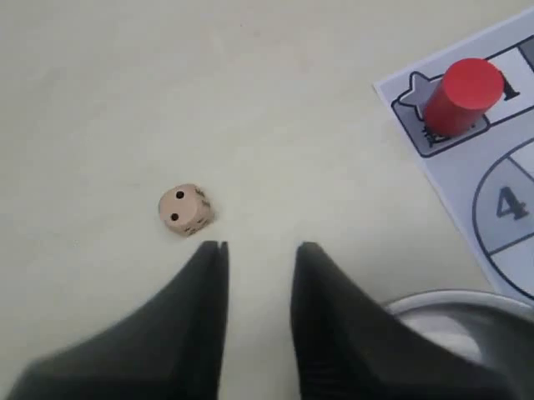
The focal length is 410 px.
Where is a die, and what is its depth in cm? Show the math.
Pixel: (186, 212)
Endpoints: (164, 223), (205, 196)
Apparent size = sqrt((205 - 164)^2 + (223 - 196)^2) = 49 px
Physical size ≈ 3.4 cm
Depth = focal length * physical size / apparent size = 410 * 3.4 / 49 = 28.4 cm
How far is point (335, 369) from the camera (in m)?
0.068
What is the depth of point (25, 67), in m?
0.368
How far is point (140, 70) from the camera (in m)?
0.348
